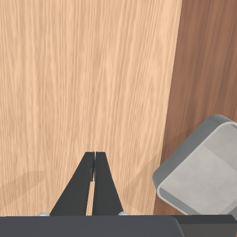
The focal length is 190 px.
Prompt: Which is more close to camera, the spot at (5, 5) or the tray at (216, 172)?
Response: The spot at (5, 5)

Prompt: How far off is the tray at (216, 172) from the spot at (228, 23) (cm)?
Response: ~15.3 cm

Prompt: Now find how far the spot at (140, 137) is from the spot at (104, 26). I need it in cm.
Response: ~11.5 cm

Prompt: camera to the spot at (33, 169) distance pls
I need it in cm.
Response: ~20.8 cm

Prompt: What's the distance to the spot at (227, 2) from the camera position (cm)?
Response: ~16.4 cm

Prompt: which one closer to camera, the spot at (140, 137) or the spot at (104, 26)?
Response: The spot at (104, 26)

